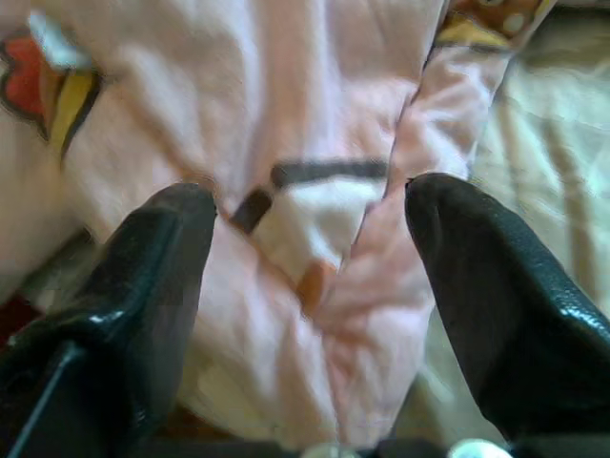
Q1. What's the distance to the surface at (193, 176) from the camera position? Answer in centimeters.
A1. Approximately 14.0 centimeters.

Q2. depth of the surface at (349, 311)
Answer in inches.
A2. Approximately 5.7 inches.

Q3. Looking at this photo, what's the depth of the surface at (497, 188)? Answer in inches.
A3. Approximately 6.8 inches.

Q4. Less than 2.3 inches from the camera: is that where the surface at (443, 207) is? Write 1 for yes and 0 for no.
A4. 0

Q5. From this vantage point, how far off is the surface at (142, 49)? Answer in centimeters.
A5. Approximately 13.0 centimeters.

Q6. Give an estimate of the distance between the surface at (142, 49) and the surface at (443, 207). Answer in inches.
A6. Approximately 4.4 inches.

